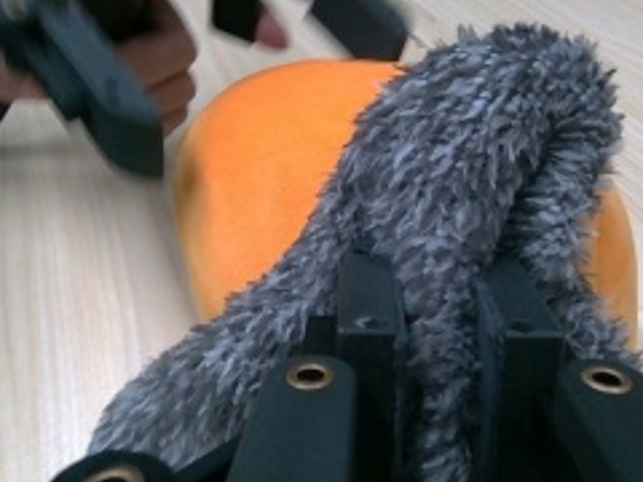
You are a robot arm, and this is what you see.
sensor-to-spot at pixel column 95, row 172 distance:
30.6 cm
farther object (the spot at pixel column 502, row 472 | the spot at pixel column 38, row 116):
the spot at pixel column 38, row 116
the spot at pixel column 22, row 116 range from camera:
35.5 cm
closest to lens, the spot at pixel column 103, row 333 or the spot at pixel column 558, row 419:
the spot at pixel column 558, row 419
